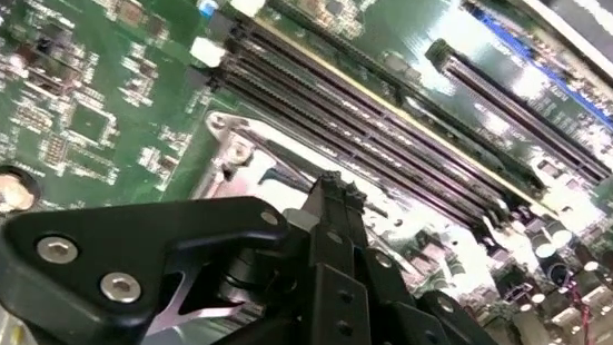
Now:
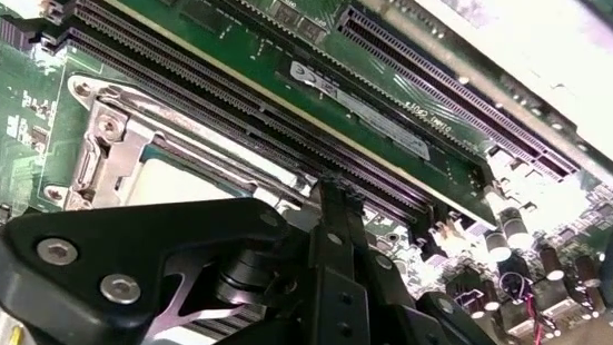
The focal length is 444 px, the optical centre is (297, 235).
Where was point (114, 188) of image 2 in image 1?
hidden
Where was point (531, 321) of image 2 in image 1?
[571, 308]
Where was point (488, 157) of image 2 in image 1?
[538, 170]
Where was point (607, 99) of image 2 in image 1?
out of view
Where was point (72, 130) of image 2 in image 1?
[199, 159]
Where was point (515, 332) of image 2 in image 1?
[558, 320]
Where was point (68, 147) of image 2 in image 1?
[191, 173]
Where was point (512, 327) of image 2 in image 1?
[554, 316]
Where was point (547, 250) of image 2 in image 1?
[581, 247]
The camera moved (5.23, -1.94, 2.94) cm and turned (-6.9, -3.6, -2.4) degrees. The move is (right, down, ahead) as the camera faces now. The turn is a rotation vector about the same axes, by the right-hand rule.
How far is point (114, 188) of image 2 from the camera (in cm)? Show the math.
Match in image 1: hidden, so can't triangulate
Estimated depth ≈ 16.7 cm
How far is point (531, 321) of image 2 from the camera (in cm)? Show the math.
Match in image 1: (571, 308)
Lens distortion: small
Corrected for the turn = (571, 308) rotated by (6.9, 3.6, 2.4) degrees = (604, 268)
Parallax in x = 604 - 531 = 73 px
Pixels from centre = 604 - 297 = 307 px
Depth = (focal length × move right - pixels from centre × move ahead) / parallax = (444 × 5.23 - 307 × 2.94) / 73 = (2322.12 - 902.58) / 73 = 1419.54 / 73 = 19.4 cm
